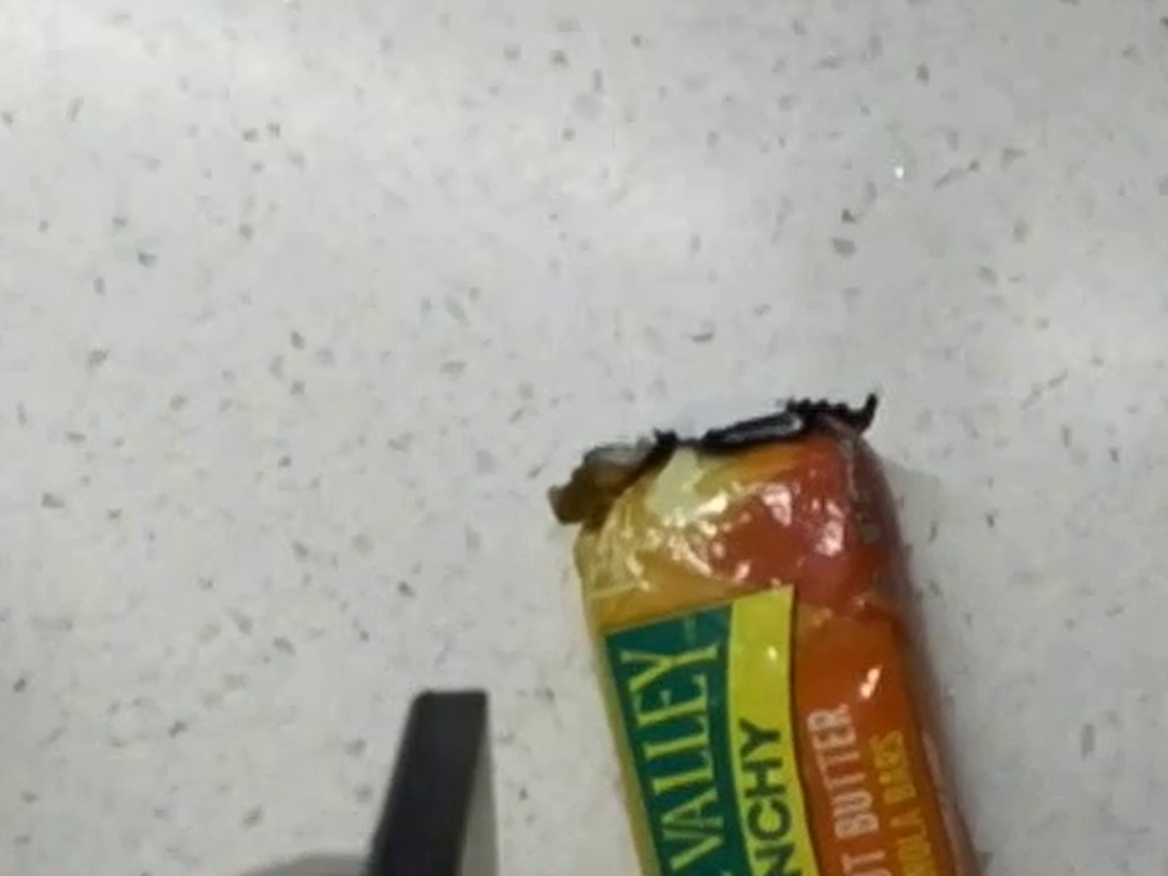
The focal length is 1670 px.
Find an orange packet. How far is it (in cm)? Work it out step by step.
Position in the image: (738, 558)
Endpoints: (629, 811), (935, 741)
Size in pixels = √((935 − 629)² + (811 − 741)²) = 314 px
Real size ≈ 3.9 cm
Distance = focal length × real size / size in pixels = 1670 × 3.9 / 314 = 20.7 cm
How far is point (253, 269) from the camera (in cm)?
24.2
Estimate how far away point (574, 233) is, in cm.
23.9
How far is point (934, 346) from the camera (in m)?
0.234
